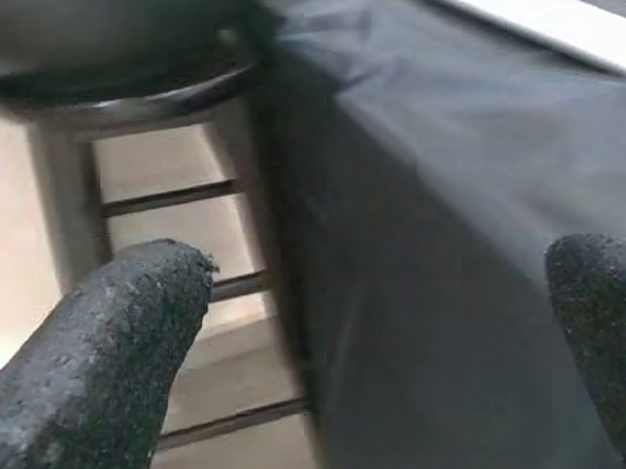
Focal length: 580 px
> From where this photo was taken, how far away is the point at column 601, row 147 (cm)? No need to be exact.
Roughly 25 cm
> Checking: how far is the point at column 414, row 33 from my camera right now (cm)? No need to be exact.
Roughly 40 cm
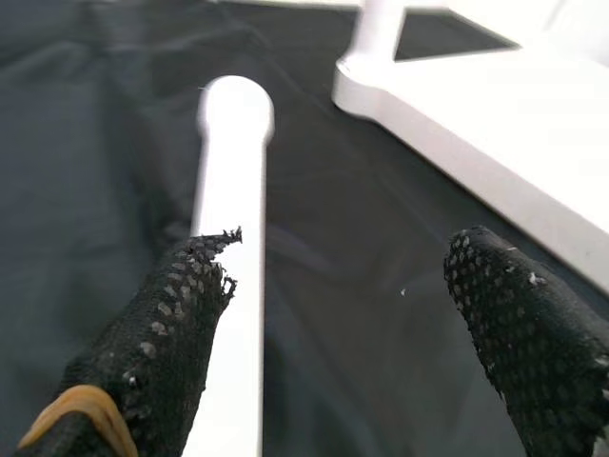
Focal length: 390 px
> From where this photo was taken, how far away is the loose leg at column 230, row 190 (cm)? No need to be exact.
Roughly 20 cm
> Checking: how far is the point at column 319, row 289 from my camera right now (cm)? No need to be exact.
Roughly 22 cm
